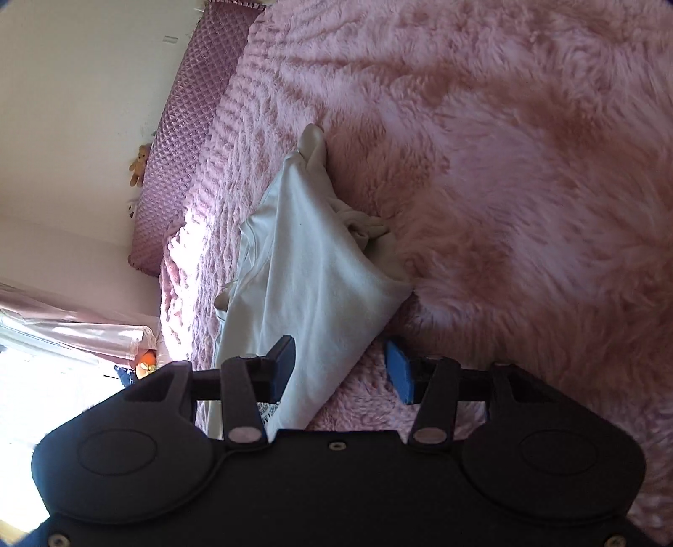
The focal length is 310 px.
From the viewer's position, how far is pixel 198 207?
1504 millimetres

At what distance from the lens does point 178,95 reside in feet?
4.864

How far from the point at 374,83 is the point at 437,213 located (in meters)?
0.133

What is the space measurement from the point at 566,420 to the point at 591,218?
0.190 feet

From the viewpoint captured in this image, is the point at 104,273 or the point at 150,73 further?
the point at 104,273

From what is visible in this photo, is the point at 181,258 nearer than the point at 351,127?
No

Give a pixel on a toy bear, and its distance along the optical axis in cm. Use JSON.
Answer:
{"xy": [139, 164], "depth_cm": 178.8}

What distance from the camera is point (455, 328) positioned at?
116 mm

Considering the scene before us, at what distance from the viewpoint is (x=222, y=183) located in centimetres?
119.1

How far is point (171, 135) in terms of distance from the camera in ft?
5.301

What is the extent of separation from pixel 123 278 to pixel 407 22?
2.388 meters

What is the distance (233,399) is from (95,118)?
2.492 meters

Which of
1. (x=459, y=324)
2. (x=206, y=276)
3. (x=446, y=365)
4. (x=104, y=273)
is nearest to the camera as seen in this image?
(x=446, y=365)

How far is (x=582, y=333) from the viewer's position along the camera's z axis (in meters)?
0.070

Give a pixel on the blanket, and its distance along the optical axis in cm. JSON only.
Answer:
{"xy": [505, 168], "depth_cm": 10.1}

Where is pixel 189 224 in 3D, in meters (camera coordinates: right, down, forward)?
(-0.818, -0.266, 1.579)

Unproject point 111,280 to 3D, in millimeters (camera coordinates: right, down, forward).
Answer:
(-1622, 54, 1814)

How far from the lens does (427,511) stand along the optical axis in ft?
0.123

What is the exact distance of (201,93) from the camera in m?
1.492

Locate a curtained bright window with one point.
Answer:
[63, 333]
